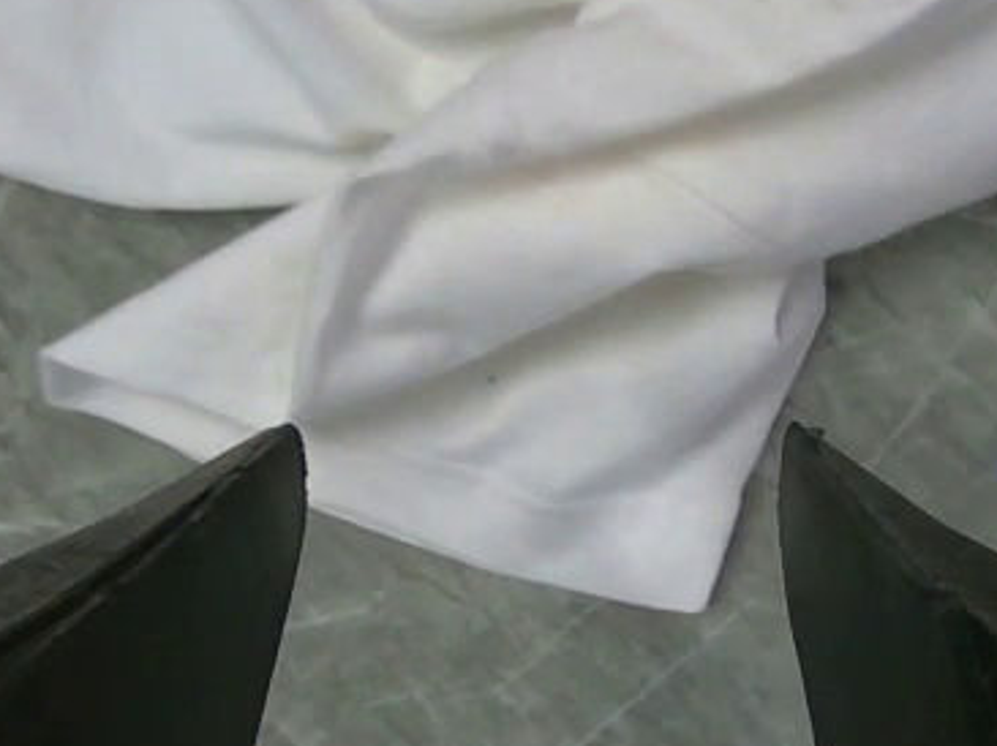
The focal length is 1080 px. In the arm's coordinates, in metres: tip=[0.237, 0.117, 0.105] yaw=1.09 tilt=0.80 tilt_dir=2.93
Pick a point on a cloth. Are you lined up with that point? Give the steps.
Cloth: pixel (573, 104)
Spot straight below the gripper: (665, 365)
Offset right in the image: about -0.004 m
Offset up in the image: about 0.052 m
Image right, in the arm's axes = (cos(yaw), sin(yaw)) = (cos(1.09), sin(1.09)) = (0.462, 0.887)
Image up, in the arm's axes = (-sin(yaw), cos(yaw)) = (-0.887, 0.462)
Move = offset right * image right + offset up * image up = -0.004 * (0.462, 0.887) + 0.052 * (-0.887, 0.462) = (-0.048, 0.020) m
Target = tip + move = (0.237, 0.117) + (-0.048, 0.020) = (0.189, 0.137) m
Distance to move = sqrt((-0.048)^2 + 0.020^2) = 0.052 m
Lined up (within 0.02 m)? 0.052 >= 0.02, so no
